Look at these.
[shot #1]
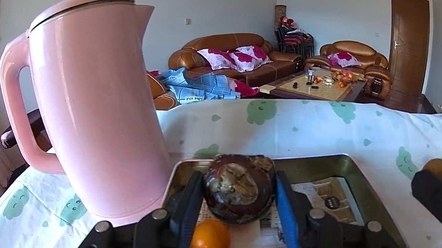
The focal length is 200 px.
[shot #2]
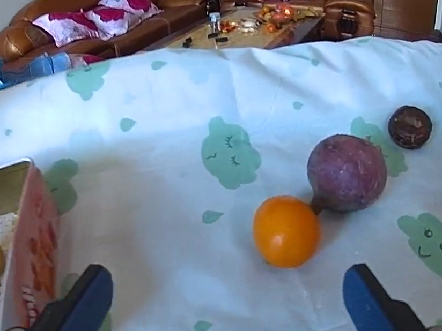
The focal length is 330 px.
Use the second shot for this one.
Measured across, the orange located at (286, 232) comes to 3.6 centimetres.
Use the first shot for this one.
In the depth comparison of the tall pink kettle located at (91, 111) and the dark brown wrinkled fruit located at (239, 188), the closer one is the dark brown wrinkled fruit.
